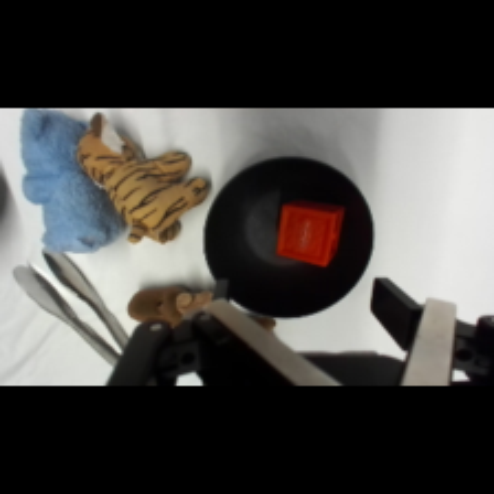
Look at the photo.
The real width of the small bright red cube is roughly 62 mm.
